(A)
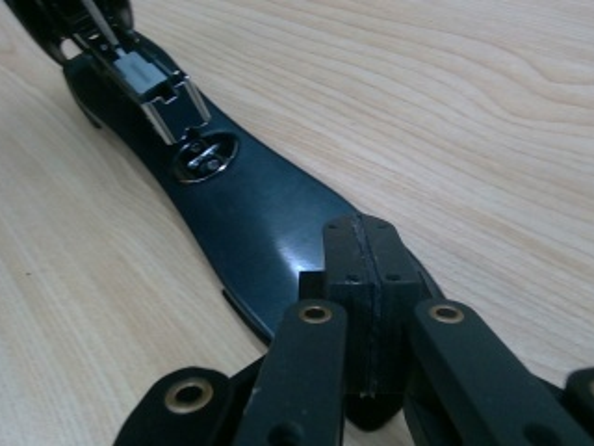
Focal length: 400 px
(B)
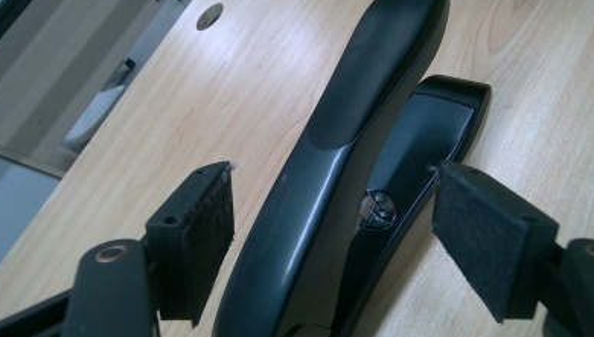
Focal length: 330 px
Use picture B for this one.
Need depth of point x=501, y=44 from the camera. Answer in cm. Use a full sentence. The estimated depth of point x=501, y=44 from the camera is 22 centimeters.
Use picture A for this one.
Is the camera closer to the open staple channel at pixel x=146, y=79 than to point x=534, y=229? nope
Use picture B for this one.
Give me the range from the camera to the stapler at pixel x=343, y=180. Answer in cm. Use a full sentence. The estimated depth of the stapler at pixel x=343, y=180 from the camera is 14 centimeters.
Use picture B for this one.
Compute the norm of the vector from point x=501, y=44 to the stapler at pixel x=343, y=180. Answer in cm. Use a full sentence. The distance from point x=501, y=44 to the stapler at pixel x=343, y=180 is 17 centimeters.
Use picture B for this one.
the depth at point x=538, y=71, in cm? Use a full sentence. The depth of point x=538, y=71 is 20 centimeters.
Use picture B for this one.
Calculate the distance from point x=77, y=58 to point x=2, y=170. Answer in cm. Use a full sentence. The real-world distance between point x=77, y=58 and point x=2, y=170 is approximately 48 centimeters.
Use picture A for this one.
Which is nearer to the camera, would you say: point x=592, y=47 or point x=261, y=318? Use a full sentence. Of point x=261, y=318 and point x=592, y=47, the one nearer the lens is point x=261, y=318.
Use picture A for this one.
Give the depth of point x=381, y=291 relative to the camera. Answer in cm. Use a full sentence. The distance between the lens and point x=381, y=291 is 7 centimeters.
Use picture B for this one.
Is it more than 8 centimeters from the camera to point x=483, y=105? yep
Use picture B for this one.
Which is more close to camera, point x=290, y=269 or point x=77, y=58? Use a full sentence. Of point x=290, y=269 and point x=77, y=58, the camera is closer to point x=290, y=269.
